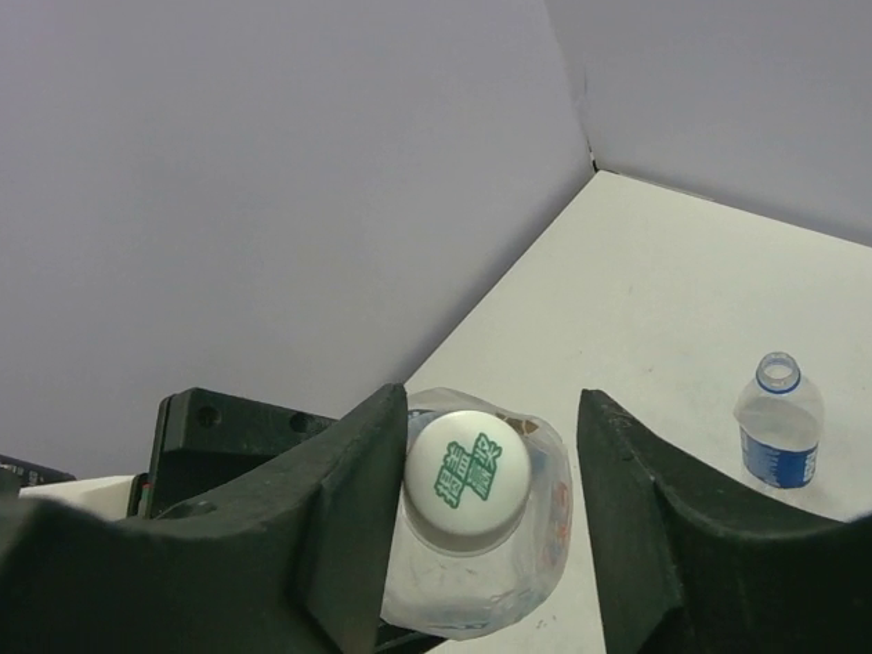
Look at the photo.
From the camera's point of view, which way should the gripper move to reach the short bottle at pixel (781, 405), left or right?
right
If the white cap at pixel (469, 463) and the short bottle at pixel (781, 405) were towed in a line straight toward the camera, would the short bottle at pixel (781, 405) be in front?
no
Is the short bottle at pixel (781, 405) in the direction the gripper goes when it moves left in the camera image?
no
